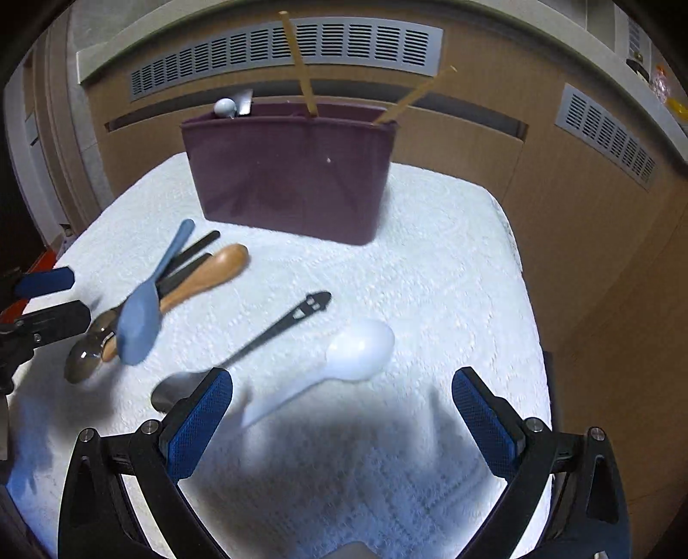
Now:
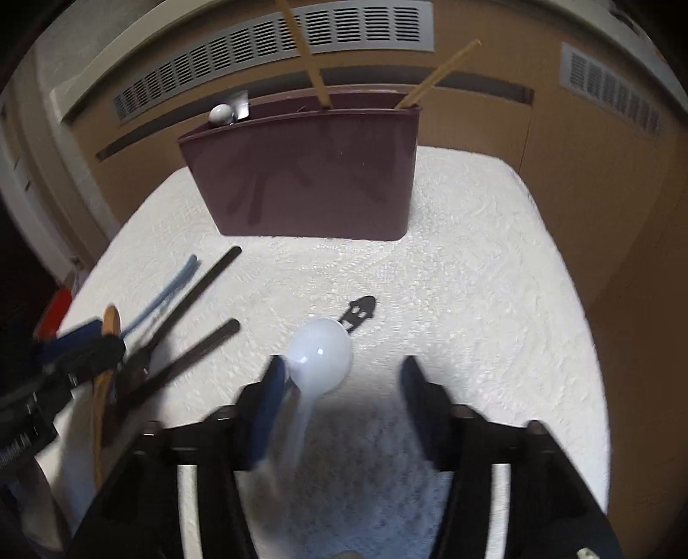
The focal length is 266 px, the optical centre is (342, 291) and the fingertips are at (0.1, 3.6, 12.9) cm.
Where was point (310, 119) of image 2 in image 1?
[298, 124]
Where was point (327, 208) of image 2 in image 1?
[303, 208]
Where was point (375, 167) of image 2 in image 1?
[350, 175]
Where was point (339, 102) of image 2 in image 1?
[324, 112]
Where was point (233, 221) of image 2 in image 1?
[218, 208]
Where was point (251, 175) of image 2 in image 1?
[240, 168]
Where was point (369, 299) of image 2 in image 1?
[324, 294]
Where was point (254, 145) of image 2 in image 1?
[247, 141]
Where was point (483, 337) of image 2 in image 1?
[429, 343]
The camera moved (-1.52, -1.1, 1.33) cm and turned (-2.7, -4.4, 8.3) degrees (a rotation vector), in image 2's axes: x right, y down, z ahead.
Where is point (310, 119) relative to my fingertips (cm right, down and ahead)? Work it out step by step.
In image 1: (298, 124)
Lens distortion: too large to triangulate
Depth ≈ 13.0 cm
Right of the camera ≈ -1.8 cm
Down from the camera ≈ -10.0 cm
Offset = (right, down, depth) - fingertips = (-1.8, -10.0, 13.0) - (0.1, 3.6, 12.9) = (-1.9, -13.6, 0.1) cm
Between the fingers? no
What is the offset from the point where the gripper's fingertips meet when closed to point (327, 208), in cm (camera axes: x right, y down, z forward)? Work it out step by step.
In image 1: (303, 208)
Lens distortion: too large to triangulate
Depth ≈ 18.3 cm
Right of the camera ≈ -1.0 cm
Down from the camera ≈ -5.9 cm
Offset = (right, down, depth) - fingertips = (-1.0, -5.9, 18.3) - (0.1, 3.6, 12.9) = (-1.1, -9.5, 5.4) cm
Between the fingers? no
